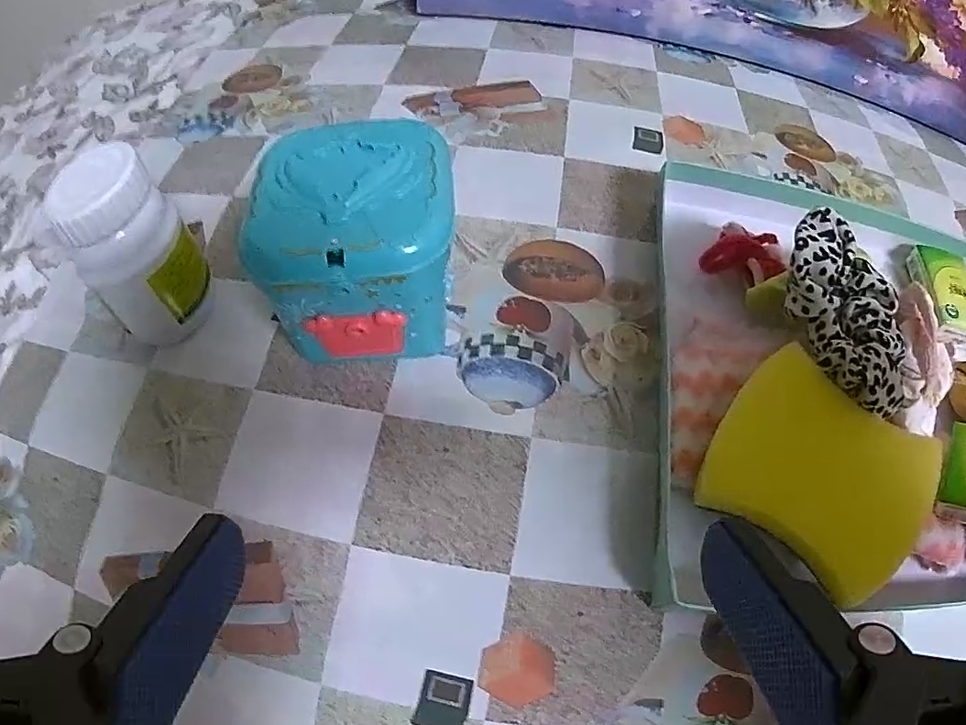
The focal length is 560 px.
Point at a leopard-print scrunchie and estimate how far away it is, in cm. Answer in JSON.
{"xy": [844, 308], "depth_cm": 20.5}
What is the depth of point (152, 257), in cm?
22.5
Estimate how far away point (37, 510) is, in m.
0.227
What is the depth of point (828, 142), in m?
0.349
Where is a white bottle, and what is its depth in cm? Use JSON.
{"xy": [126, 244], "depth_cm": 21.2}
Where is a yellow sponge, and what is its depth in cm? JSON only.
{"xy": [821, 476], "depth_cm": 18.1}
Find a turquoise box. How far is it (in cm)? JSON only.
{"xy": [349, 253], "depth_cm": 19.1}
